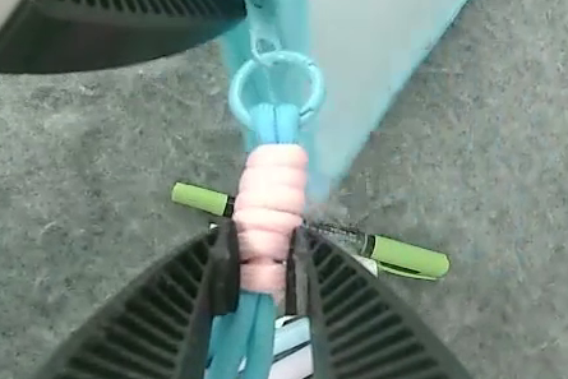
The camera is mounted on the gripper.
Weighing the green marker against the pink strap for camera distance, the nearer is the pink strap.
